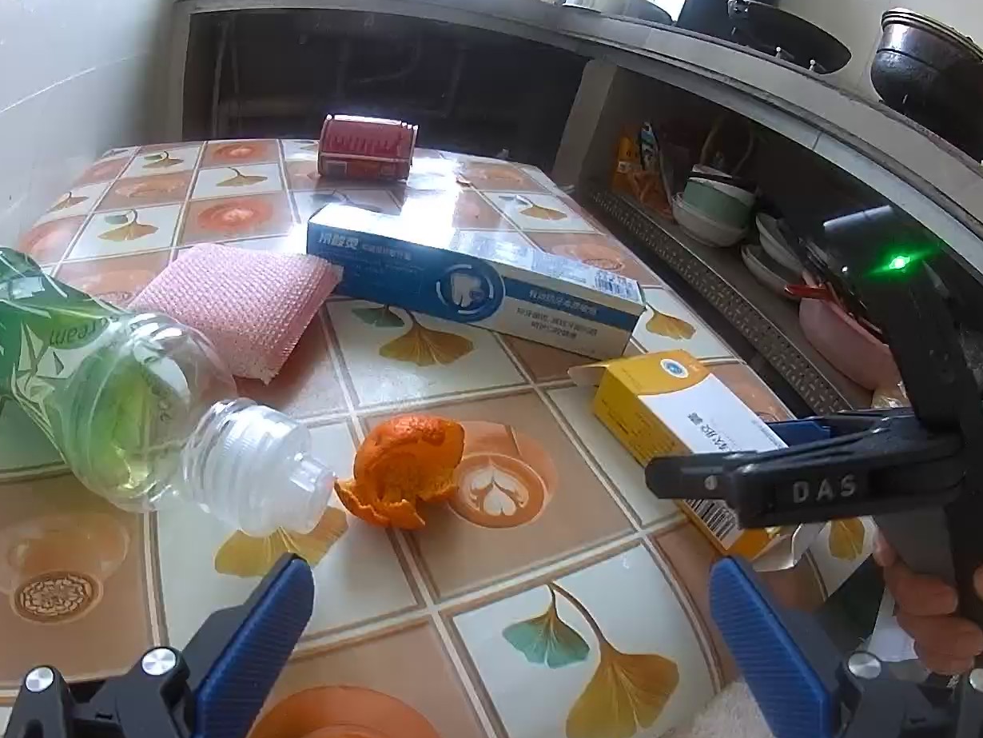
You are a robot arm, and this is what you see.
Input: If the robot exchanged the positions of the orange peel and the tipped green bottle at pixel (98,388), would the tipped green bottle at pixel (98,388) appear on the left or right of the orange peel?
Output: right
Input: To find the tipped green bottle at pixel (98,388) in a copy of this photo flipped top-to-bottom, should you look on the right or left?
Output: left
